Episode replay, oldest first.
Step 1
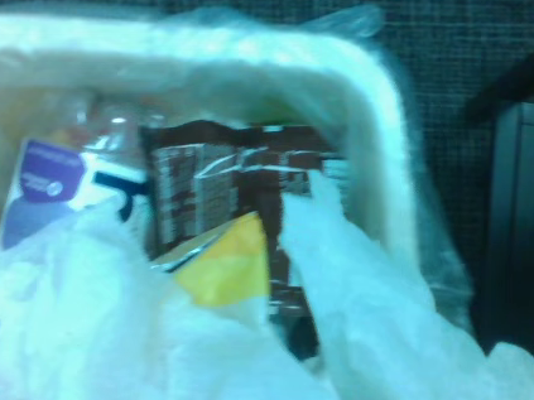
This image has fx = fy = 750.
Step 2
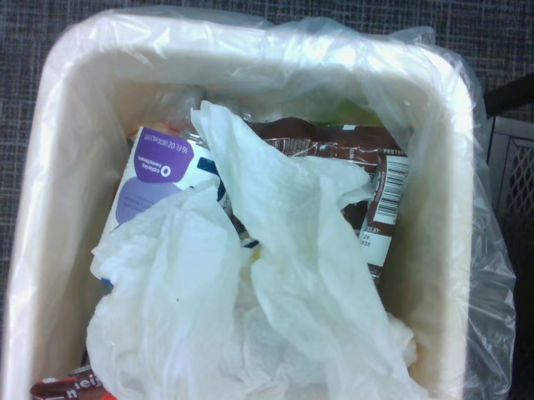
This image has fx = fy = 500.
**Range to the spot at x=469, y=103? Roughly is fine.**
The camera is 30 centimeters from the spot at x=469, y=103.

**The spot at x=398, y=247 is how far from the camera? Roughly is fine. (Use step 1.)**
Maybe 37 centimeters.

